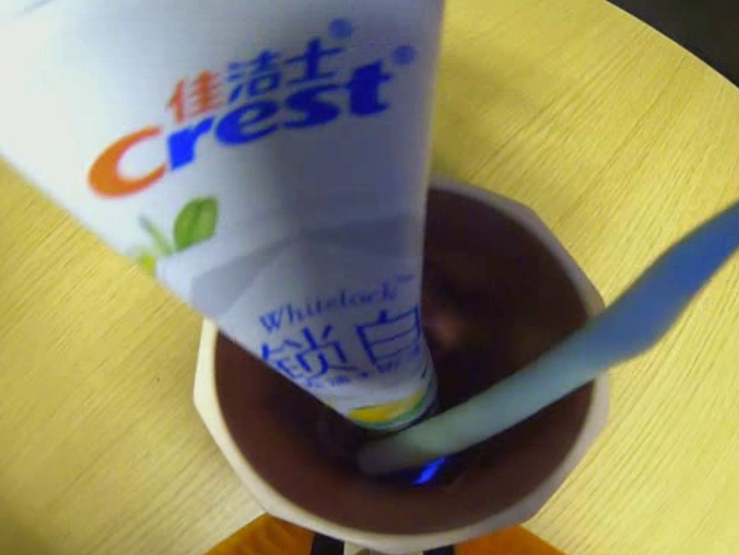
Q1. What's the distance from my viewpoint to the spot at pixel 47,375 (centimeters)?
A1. about 18.0cm

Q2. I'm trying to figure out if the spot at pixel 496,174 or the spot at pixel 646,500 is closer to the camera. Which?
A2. the spot at pixel 646,500

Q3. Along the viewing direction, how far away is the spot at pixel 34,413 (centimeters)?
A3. about 17.3cm

